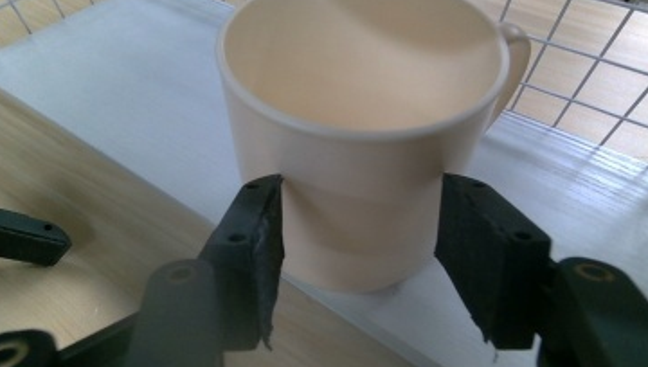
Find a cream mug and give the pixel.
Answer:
[360,128]

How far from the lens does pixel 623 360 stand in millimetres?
49

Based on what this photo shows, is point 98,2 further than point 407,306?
Yes

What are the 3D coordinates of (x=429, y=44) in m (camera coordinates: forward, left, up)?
(0.156, -0.042, 0.056)

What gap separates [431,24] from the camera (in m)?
0.15

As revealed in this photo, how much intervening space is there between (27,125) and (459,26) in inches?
9.94

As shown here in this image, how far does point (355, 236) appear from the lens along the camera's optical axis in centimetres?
11.6

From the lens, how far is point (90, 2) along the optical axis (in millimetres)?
306

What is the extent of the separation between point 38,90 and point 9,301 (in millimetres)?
131

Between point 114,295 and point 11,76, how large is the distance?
0.17 m

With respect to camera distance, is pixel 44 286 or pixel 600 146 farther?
pixel 600 146

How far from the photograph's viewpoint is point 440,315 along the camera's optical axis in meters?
0.15

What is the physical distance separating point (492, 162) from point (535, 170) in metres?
0.02

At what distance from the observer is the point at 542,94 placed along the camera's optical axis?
25.3 centimetres

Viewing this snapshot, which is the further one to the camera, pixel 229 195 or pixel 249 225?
pixel 229 195

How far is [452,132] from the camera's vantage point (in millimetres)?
88

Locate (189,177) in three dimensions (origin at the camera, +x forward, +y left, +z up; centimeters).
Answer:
(19.5, 6.6, 0.3)

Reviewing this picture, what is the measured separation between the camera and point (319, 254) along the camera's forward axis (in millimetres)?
125
